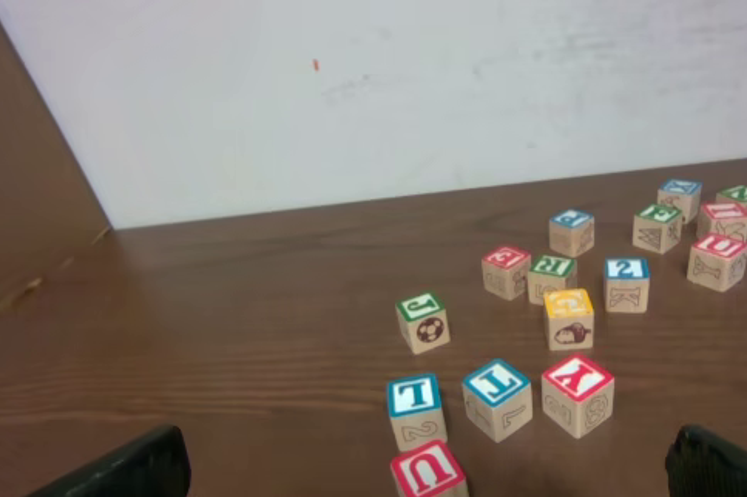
- How far in front of the end effector tip, along its axis, is the red-edged block at 431,483, in centimeters?
- About 10.4 cm
- How far in front of the tool tip does the green-edged block at 422,306 sit along the gripper's axis, ignoring sideways offset, in centimeters?
- About 25.2 cm
- Figure out if the end effector must move up or down in its own image frame to point at the red-edged block at 431,483.
- Down
